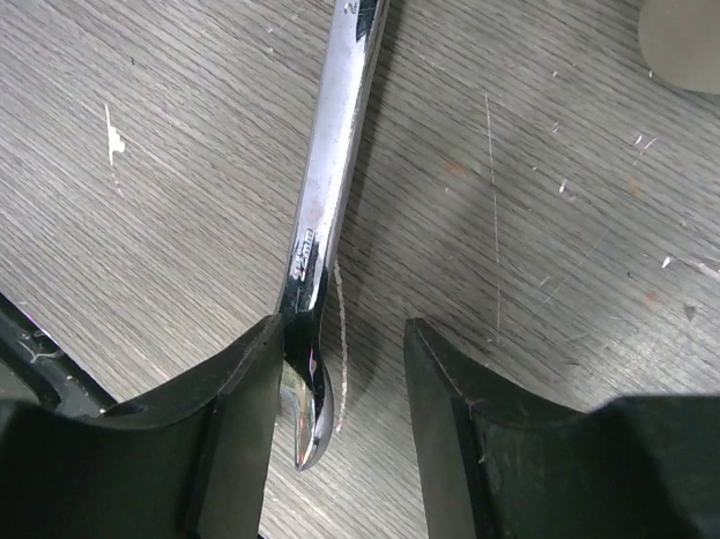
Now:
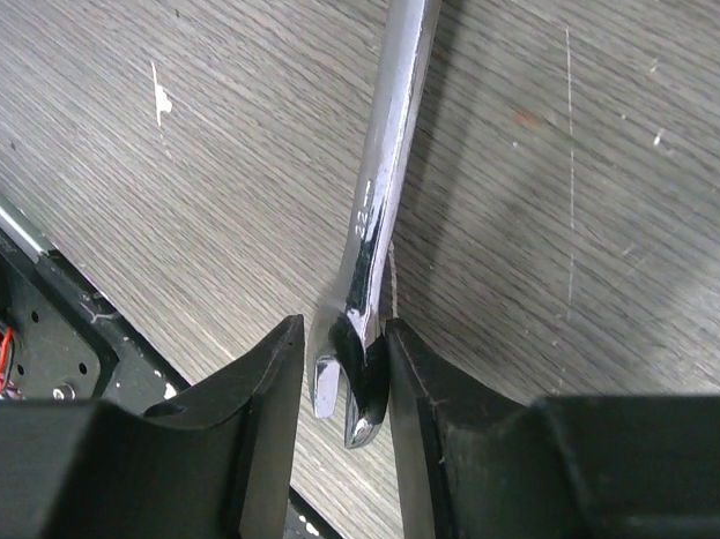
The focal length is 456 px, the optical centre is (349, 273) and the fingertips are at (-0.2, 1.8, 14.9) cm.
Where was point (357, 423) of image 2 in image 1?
[308, 446]
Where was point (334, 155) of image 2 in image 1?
[285, 196]
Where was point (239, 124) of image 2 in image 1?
[193, 165]
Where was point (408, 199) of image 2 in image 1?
[354, 237]
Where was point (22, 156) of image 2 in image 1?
out of view
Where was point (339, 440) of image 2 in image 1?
[290, 467]
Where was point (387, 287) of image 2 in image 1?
[335, 318]
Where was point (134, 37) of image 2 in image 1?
[87, 80]
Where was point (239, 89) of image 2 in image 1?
[194, 133]
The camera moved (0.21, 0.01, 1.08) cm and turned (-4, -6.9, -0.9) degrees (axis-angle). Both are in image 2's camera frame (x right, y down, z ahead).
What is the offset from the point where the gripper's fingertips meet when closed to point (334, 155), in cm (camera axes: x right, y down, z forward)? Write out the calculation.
Match in image 1: (285, 196)
Lens distortion: small
Without the rotation = (285, 196) rotated by (4, 6.9, 0.9) degrees = (341, 163)
Parallax in y = 163 - 155 = 8 px, too small to triangulate
Depth by eye ≈ 14.8 cm
Right of the camera = (x - centre x) · depth / focal length = (334 - 349) · 14.8 / 456 = -0.5 cm
Down from the camera = (y - centre y) · depth / focal length = (155 - 273) · 14.8 / 456 = -3.8 cm
Offset = (right, down, depth) - fingertips = (-0.5, -3.8, 14.8) - (-0.2, 1.8, 14.9) = (-0.3, -5.6, -0.1) cm
Would the fingertips close on that exact spot? no
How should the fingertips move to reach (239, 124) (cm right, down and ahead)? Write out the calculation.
Match in image 1: (193, 165)
Lens distortion: small
Without the rotation = (193, 165) rotated by (4, 6.9, 0.9) degrees = (252, 133)
Parallax in x = 252 - 239 = 13 px
Pixels from centre = 252 - 349 = -97 px
Depth = (focal length · move right - pixels from centre · move ahead) / parallax = (456 · 0.21 - (-97) · 1.08) / 13 = (95.76 - (-104.76)) / 13 = 200.52 / 13 = 15.4 cm
Right of the camera = (x - centre x) · depth / focal length = (239 - 349) · 15.4 / 456 = -3.7 cm
Down from the camera = (y - centre y) · depth / focal length = (124 - 273) · 15.4 / 456 = -5.0 cm
Offset = (right, down, depth) - fingertips = (-3.7, -5.0, 15.4) - (-0.2, 1.8, 14.9) = (-3.5, -6.8, 0.5) cm
Would the fingertips close on that exact spot? no
